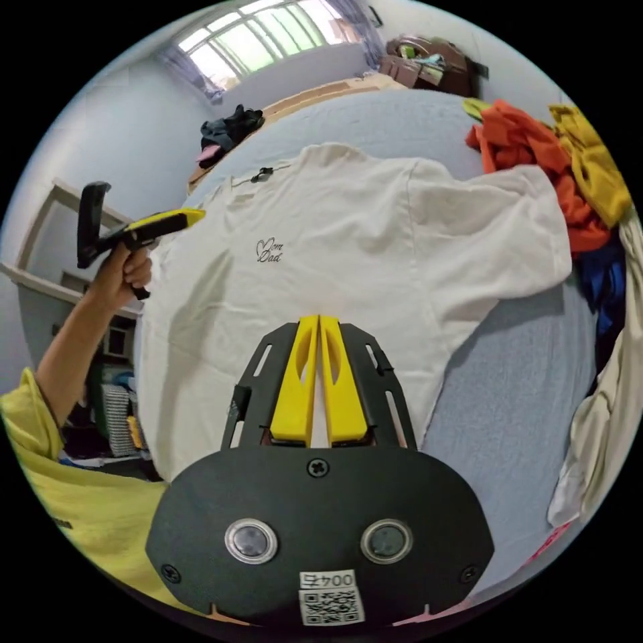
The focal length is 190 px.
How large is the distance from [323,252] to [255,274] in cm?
10.1

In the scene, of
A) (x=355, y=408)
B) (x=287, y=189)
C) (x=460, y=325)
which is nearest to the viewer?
(x=355, y=408)

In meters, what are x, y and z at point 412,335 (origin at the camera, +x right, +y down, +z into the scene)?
(0.078, 0.007, 0.153)

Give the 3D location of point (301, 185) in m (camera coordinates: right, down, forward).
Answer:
(-0.036, -0.226, 0.249)

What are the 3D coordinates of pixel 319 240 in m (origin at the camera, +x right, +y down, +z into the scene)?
(-0.006, -0.105, 0.213)

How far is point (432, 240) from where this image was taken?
15.9 cm

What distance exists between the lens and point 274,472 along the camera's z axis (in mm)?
43

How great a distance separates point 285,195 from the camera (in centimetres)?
25.7

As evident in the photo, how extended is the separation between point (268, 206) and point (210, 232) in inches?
6.16

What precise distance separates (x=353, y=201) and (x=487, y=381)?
9.69 inches

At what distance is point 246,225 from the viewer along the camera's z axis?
27.5cm

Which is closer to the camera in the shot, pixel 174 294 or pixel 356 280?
pixel 356 280

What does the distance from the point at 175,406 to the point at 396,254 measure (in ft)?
1.39

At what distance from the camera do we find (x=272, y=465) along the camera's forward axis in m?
0.04

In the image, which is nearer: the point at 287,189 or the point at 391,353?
the point at 391,353

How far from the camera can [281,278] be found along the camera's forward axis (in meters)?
0.22

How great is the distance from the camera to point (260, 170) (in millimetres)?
291

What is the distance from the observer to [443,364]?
0.14 meters

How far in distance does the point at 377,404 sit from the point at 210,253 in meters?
0.37

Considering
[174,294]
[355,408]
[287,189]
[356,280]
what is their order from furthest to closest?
1. [174,294]
2. [287,189]
3. [356,280]
4. [355,408]

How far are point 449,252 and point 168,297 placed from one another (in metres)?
0.52

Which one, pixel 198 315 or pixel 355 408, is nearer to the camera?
pixel 355 408

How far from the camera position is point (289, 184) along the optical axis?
0.26 meters
